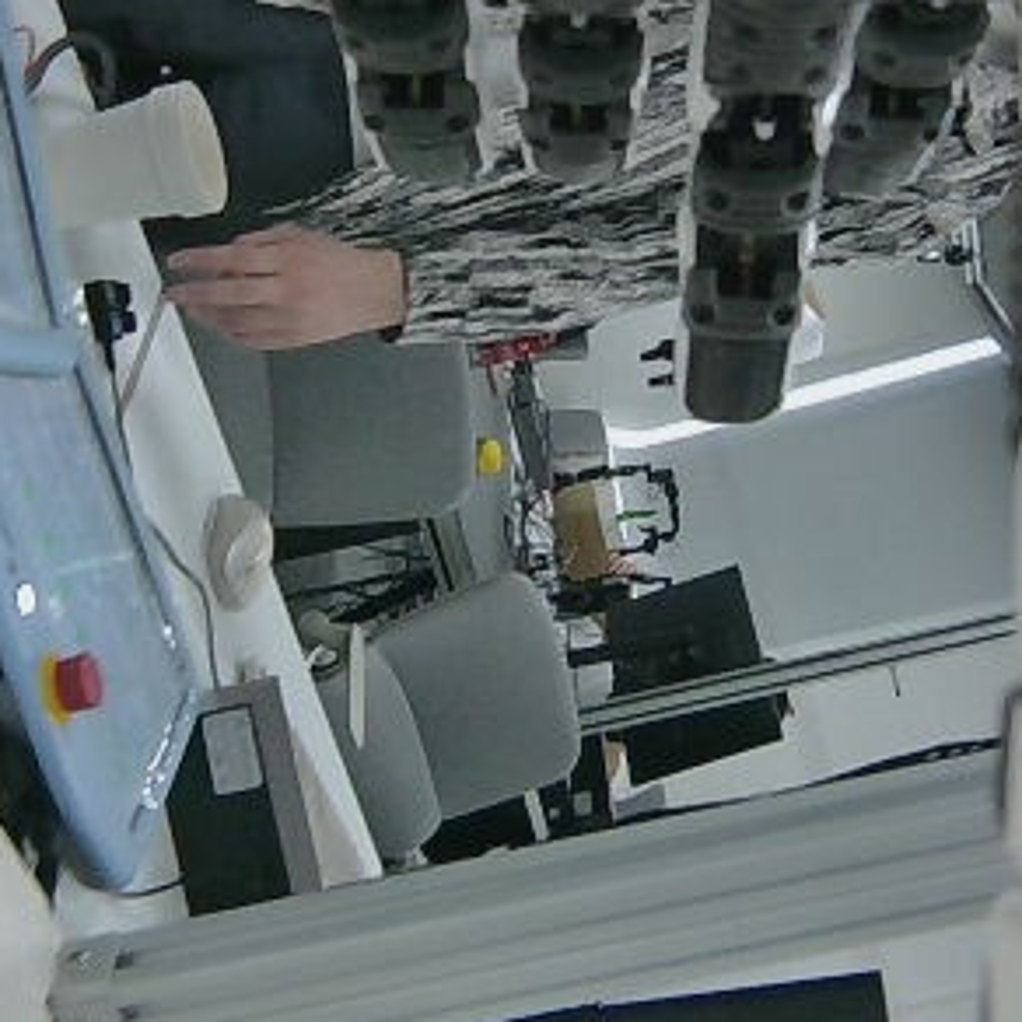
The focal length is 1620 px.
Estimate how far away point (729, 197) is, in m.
0.205
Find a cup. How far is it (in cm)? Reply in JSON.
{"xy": [141, 159], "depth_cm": 91.6}
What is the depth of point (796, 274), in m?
0.213
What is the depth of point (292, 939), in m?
0.659
